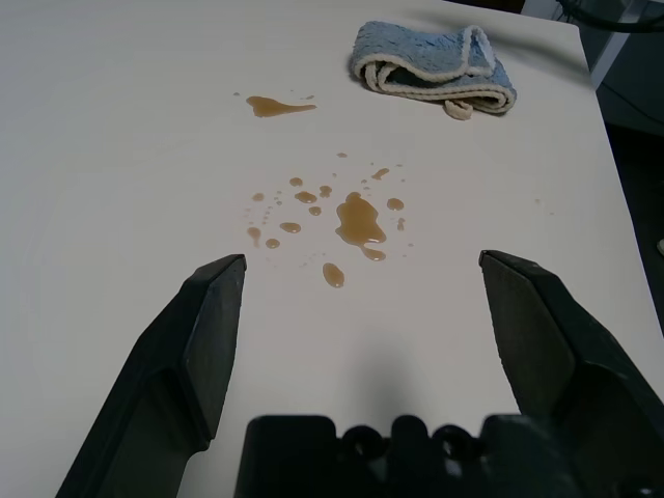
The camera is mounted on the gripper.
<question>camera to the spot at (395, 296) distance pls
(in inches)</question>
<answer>8.5</answer>
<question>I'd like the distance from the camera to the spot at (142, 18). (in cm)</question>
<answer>43.8</answer>
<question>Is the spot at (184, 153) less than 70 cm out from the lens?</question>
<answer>Yes.</answer>
